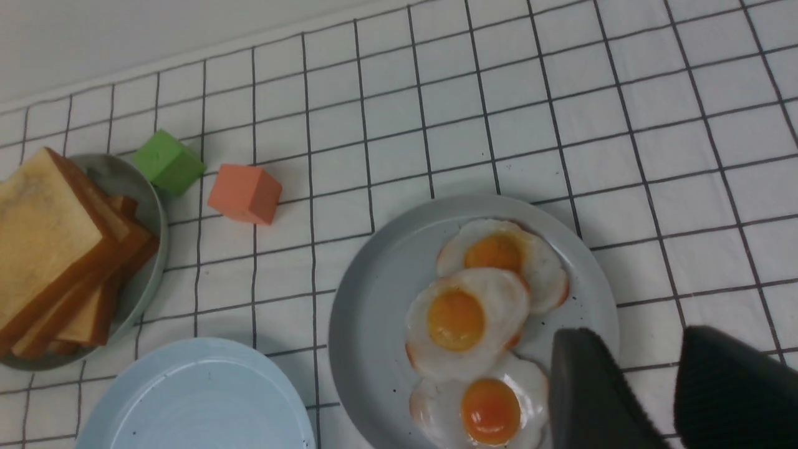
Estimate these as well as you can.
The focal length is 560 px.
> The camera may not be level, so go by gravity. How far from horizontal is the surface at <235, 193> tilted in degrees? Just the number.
1
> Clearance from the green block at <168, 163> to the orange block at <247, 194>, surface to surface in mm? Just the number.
40
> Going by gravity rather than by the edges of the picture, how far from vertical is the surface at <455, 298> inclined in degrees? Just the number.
75
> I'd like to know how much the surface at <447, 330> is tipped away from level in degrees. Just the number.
10
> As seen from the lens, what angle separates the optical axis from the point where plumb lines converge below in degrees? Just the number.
26
